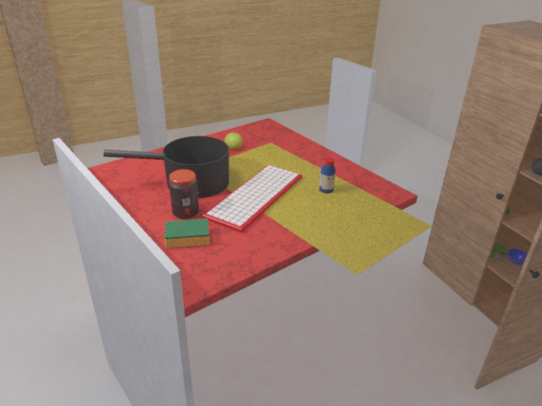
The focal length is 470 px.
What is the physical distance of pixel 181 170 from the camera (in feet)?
4.316

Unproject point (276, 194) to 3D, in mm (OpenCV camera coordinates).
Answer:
(17, -27, 1424)

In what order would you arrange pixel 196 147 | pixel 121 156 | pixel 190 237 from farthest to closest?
1. pixel 196 147
2. pixel 121 156
3. pixel 190 237

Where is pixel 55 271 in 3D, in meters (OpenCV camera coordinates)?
(-1.148, 0.363, 2.527)

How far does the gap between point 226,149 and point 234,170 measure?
111 mm

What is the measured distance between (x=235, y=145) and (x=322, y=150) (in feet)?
1.032

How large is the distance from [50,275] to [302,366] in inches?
55.64

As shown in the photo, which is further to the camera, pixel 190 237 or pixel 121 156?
pixel 121 156

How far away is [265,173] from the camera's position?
1.526 meters

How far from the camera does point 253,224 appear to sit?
1.314m

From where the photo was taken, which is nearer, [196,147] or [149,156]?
[149,156]

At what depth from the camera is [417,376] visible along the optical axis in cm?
201.4

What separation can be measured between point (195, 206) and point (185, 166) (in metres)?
0.126

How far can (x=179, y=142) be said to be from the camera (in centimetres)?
150.5

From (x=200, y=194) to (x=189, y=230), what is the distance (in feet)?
0.694

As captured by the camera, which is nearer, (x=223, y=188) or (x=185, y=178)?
(x=185, y=178)

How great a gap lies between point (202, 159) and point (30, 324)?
131.2 cm

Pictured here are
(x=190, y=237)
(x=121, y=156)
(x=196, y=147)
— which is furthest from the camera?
(x=196, y=147)

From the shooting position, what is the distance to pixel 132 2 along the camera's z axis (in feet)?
8.430

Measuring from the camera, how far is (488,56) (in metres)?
1.966

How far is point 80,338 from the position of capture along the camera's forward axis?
2145mm

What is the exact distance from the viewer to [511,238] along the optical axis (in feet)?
7.893

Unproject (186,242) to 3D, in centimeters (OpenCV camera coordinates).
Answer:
(-21.6, 10.1, 121.5)
